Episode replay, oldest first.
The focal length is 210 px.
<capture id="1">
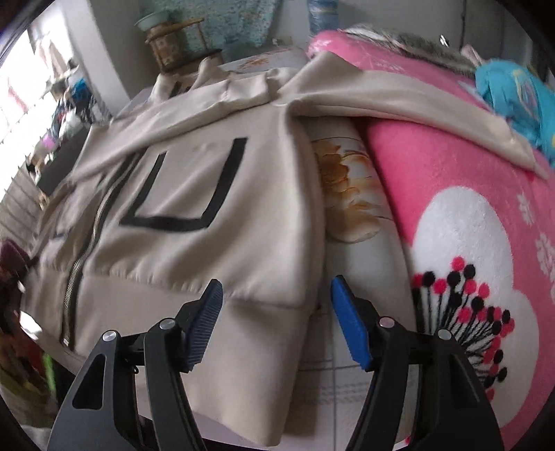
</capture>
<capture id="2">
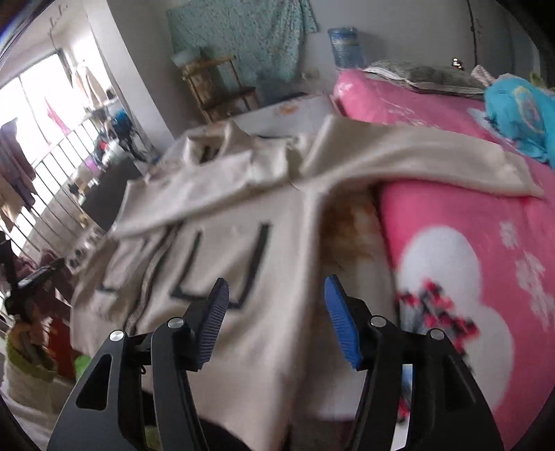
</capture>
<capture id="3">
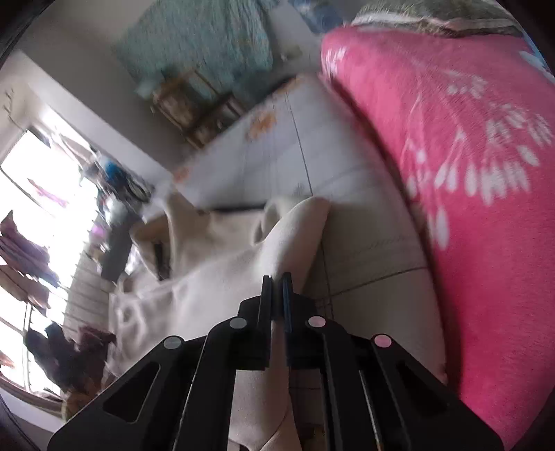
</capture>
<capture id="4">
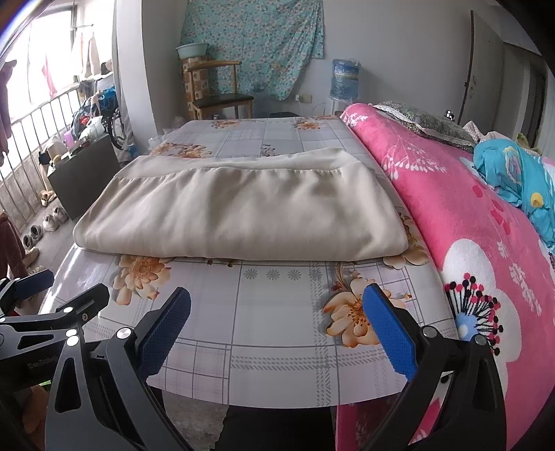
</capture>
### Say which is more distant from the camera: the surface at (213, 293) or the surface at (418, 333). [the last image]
surface at (213, 293)

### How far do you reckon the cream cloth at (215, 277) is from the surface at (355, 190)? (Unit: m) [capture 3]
0.143

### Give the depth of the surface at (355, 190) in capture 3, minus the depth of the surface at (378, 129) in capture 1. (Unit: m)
-0.035

